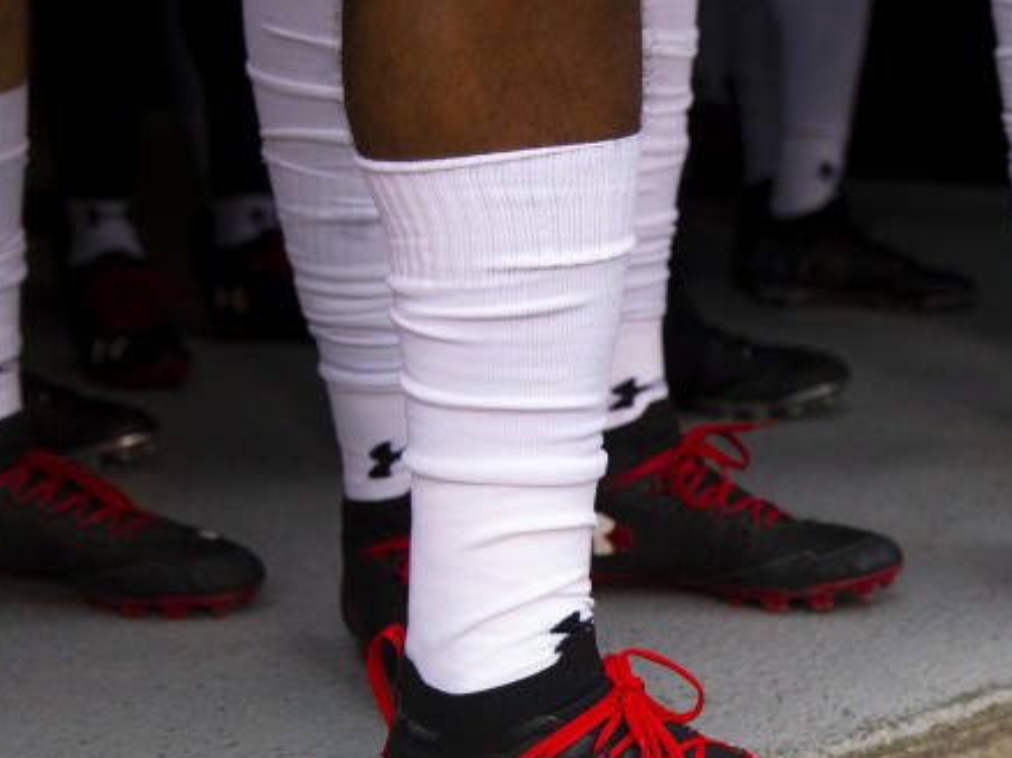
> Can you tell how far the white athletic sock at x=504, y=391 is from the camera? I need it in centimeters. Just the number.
139.7
